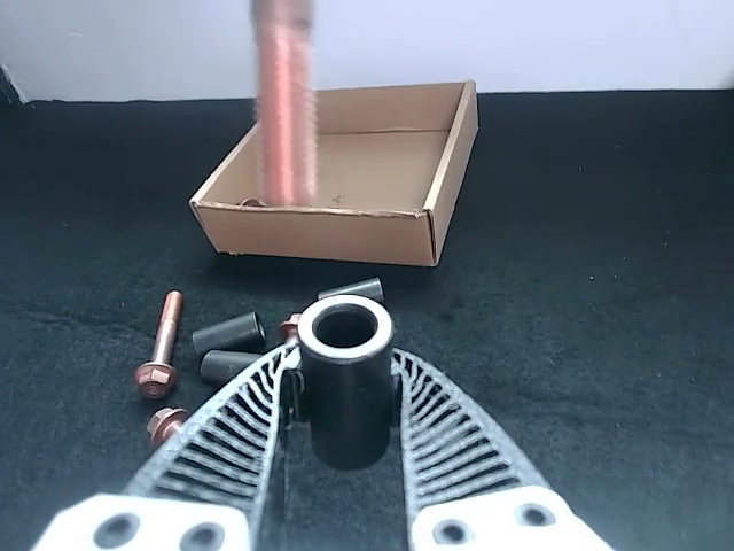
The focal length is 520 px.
Of the two, the spot at pixel column 663, row 255 and the spot at pixel column 565, row 456, the one nearest the camera is the spot at pixel column 565, row 456.
The z-distance from the camera to the spot at pixel column 693, row 317 is 239 millimeters.
Out of the spot at pixel column 655, row 75 and the spot at pixel column 440, row 297, closest to the camera is the spot at pixel column 440, row 297.
Of the spot at pixel column 574, row 139 and the spot at pixel column 351, row 37, the one farther from the camera is the spot at pixel column 351, row 37.
